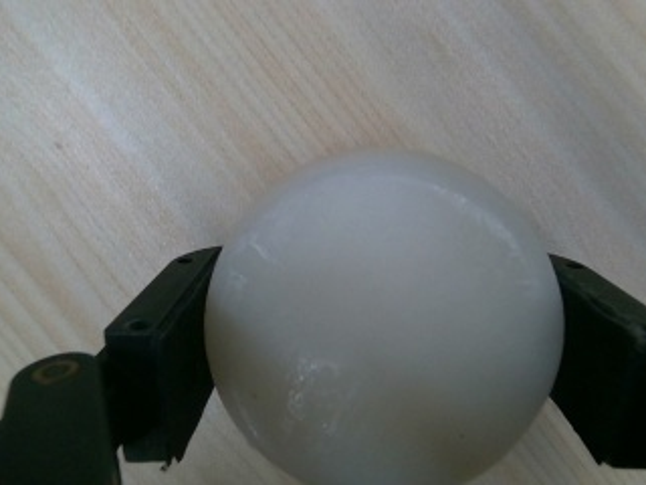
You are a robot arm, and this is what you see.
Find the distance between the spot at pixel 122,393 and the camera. 6.8 centimeters.
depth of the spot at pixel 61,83 10.6 centimeters.
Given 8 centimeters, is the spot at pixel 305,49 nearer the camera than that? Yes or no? No.
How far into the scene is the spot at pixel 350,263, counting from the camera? 7.1 centimeters.
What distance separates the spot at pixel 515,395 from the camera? 7.3 centimeters.
